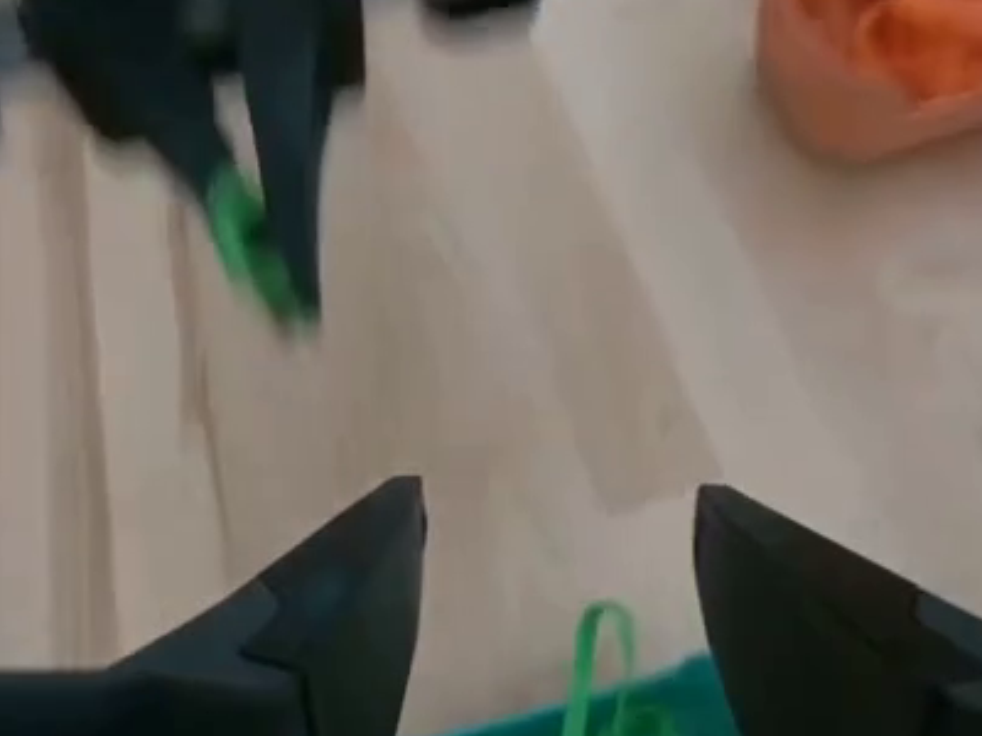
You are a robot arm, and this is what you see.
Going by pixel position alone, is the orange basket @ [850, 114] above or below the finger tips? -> above
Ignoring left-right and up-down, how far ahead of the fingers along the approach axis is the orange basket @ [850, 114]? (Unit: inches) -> 9.4 inches
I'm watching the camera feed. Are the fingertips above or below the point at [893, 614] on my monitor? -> above
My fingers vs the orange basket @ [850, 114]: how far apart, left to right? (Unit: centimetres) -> right by 13.2 centimetres
